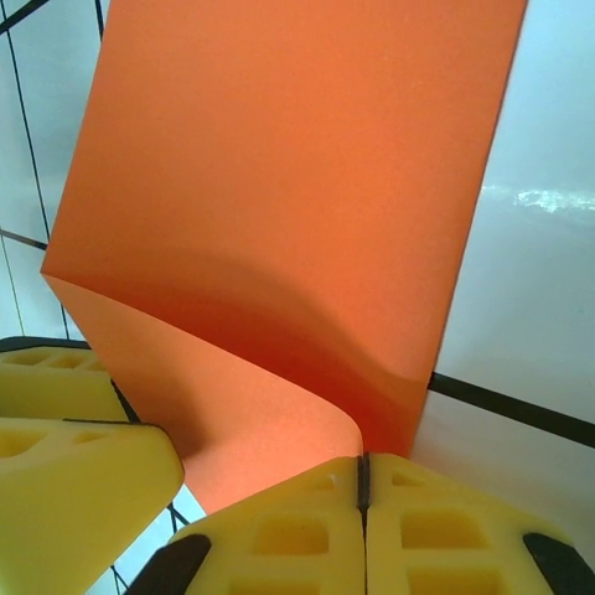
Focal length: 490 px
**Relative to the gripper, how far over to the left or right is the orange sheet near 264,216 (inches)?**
left: 0.9in

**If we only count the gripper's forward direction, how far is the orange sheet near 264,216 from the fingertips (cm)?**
3.6cm

